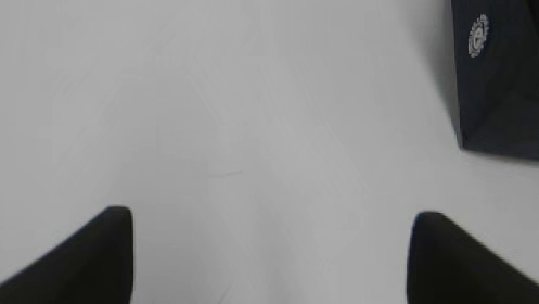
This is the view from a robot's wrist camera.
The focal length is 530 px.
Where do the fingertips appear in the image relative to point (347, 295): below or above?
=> above
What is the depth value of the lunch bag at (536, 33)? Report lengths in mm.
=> around 290 mm
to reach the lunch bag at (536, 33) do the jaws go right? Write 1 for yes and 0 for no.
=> 1
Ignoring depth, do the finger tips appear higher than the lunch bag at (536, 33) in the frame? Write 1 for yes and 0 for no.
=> 0
